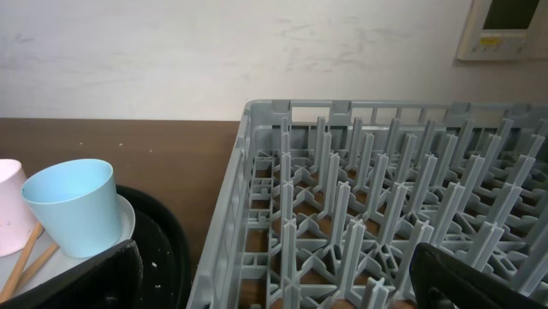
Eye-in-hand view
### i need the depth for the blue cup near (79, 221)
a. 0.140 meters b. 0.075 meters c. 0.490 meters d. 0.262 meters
d

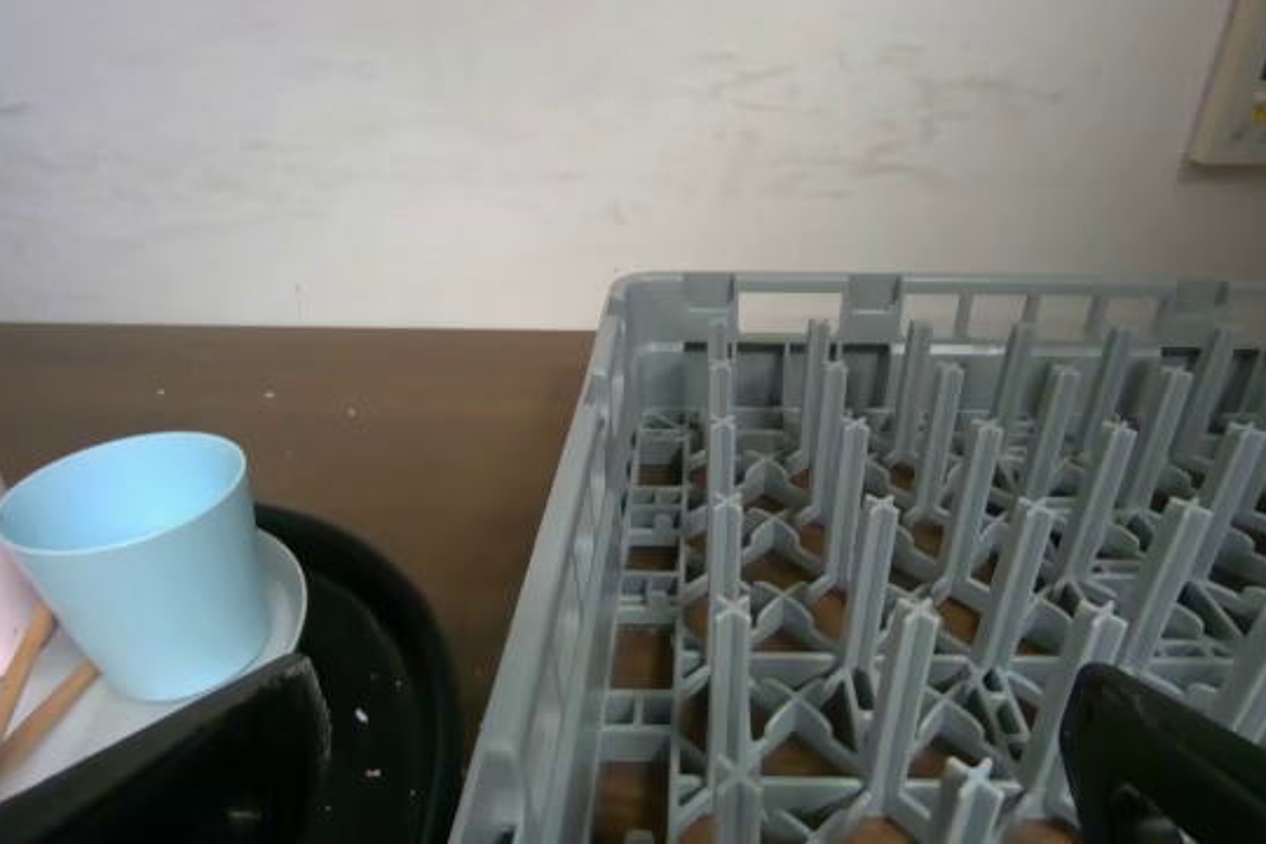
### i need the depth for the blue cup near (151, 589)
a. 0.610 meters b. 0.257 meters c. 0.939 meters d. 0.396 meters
b

